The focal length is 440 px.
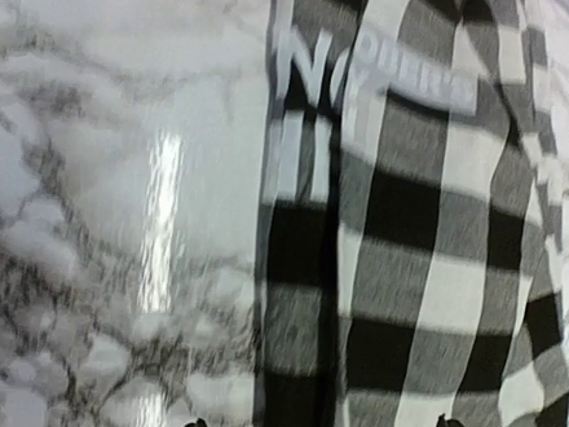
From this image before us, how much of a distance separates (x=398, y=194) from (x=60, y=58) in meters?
0.166

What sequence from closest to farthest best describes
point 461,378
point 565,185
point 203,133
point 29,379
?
point 29,379 < point 203,133 < point 461,378 < point 565,185

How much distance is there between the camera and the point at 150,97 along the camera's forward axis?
0.178 metres

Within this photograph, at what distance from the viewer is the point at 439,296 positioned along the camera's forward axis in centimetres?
20.5

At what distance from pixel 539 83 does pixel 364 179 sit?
195mm

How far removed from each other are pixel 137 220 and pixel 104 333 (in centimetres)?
4.8

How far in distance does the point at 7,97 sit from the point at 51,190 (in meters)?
0.044

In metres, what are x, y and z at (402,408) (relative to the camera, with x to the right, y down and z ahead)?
(0.058, 0.098, 0.198)

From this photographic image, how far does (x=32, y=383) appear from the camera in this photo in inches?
5.78

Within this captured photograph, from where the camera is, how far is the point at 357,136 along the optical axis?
0.655 ft

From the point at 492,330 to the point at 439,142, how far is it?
0.108 meters

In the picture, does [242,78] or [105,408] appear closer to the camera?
[105,408]

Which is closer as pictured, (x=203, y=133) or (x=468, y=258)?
(x=203, y=133)

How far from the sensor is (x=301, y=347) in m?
0.173

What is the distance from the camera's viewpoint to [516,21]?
0.264 m

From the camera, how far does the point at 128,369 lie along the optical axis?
16.4 cm

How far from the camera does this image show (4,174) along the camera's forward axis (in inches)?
5.89

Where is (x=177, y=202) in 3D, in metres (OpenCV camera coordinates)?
(-0.045, -0.005, 0.180)

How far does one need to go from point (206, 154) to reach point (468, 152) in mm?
134

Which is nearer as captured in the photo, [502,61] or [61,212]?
[61,212]

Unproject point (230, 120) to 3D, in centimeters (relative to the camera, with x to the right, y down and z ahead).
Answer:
(-2.4, -4.1, 19.2)

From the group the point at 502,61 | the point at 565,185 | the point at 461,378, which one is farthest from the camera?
the point at 565,185

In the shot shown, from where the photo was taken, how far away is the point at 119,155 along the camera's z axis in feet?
0.560
